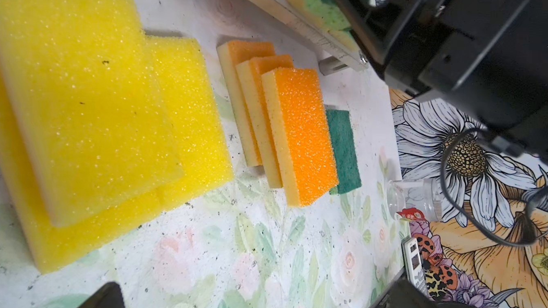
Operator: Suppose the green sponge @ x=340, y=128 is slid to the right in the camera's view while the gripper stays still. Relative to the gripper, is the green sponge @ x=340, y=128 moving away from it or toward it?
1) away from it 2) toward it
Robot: 1
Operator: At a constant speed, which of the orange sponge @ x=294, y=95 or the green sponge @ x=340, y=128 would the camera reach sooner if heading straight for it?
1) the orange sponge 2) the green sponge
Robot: 1
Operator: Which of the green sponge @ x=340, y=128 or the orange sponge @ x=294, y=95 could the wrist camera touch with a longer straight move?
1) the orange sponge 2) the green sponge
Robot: 2
